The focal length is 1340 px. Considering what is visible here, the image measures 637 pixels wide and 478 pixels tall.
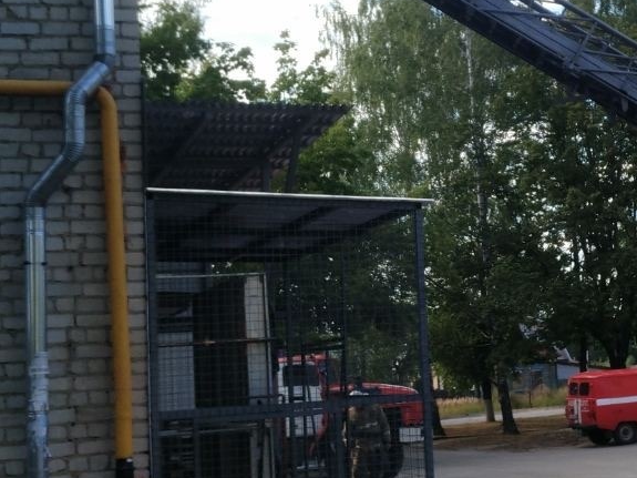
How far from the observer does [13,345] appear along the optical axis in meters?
8.10

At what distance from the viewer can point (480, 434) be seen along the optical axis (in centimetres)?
3744

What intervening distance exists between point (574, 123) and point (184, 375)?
23690 mm

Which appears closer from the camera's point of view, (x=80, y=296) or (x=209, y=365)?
(x=80, y=296)

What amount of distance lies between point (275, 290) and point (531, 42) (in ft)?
15.8

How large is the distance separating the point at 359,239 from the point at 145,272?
1858mm

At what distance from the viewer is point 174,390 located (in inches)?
381

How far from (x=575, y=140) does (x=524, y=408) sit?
25506 millimetres

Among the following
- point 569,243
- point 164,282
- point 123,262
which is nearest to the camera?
point 123,262

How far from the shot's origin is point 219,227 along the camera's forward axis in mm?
9547

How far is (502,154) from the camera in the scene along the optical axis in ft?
109

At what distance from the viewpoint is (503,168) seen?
33.0 meters

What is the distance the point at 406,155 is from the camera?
35.4 meters

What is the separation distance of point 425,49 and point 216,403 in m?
26.4

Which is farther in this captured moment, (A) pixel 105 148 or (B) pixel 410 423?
(B) pixel 410 423

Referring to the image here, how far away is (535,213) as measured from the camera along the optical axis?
32563 millimetres

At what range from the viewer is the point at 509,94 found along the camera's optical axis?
33.2 metres

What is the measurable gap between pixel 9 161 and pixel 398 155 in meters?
27.8

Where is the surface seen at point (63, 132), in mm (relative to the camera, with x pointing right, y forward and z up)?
(-1513, 8226, 643)

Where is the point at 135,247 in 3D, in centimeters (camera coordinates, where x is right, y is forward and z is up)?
(-109, 826, -5)

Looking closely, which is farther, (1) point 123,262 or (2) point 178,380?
(2) point 178,380

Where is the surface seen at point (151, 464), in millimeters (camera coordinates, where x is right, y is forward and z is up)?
(-984, 8290, -1334)

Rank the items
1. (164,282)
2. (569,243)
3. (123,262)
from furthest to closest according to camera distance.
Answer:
1. (569,243)
2. (164,282)
3. (123,262)
